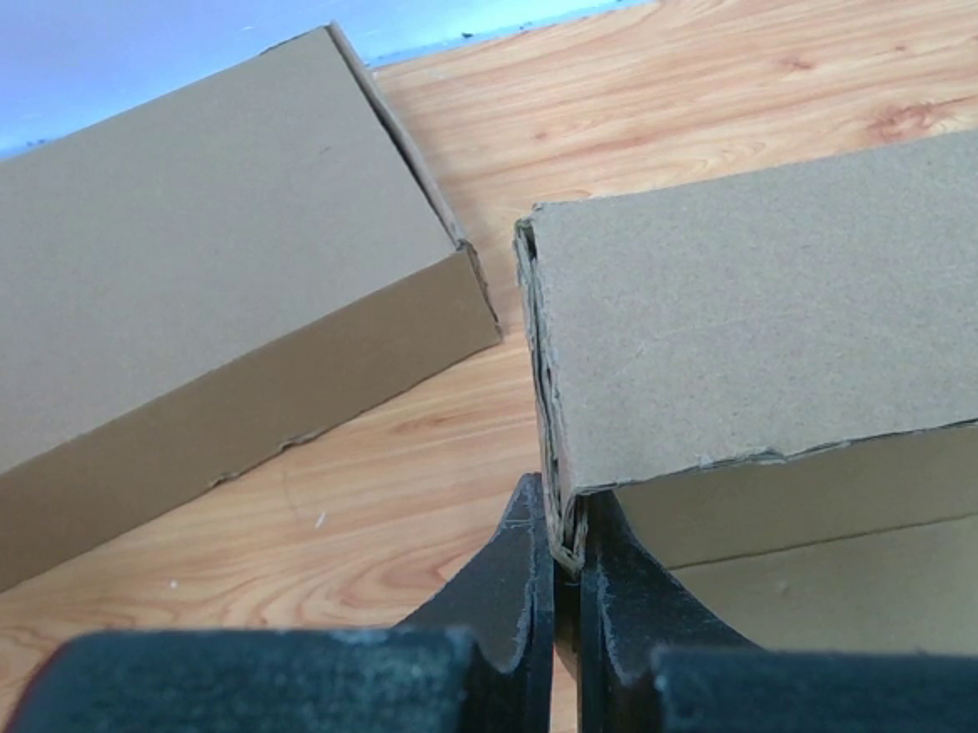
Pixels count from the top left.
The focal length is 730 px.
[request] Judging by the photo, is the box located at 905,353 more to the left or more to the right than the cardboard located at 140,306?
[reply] right
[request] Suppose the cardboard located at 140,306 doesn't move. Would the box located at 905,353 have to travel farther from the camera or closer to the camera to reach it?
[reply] farther
